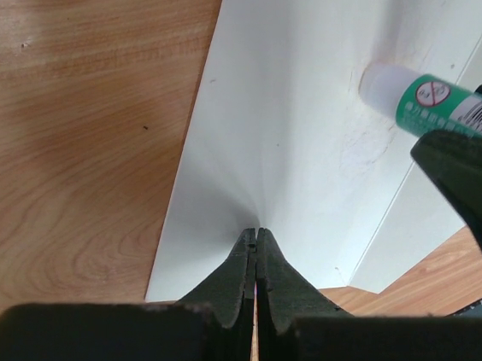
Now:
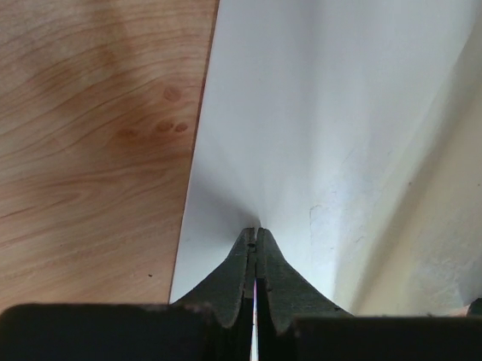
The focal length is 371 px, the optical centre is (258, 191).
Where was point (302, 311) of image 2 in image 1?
on the gripper
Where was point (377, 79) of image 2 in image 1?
out of view
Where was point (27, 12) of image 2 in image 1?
out of view
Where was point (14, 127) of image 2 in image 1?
out of view
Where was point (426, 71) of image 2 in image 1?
out of view
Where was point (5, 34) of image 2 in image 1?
out of view
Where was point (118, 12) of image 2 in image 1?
out of view
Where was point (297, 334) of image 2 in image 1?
on the gripper
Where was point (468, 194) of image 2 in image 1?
out of view
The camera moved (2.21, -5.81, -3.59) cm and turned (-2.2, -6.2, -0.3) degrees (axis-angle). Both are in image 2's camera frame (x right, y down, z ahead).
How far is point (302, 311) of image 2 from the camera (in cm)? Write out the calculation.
Match in image 1: it moves with the camera, so can't triangulate
Estimated depth ≈ 7.3 cm
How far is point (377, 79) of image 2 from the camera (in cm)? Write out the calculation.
Match in image 1: out of view, so can't triangulate
Estimated depth ≈ 13.4 cm
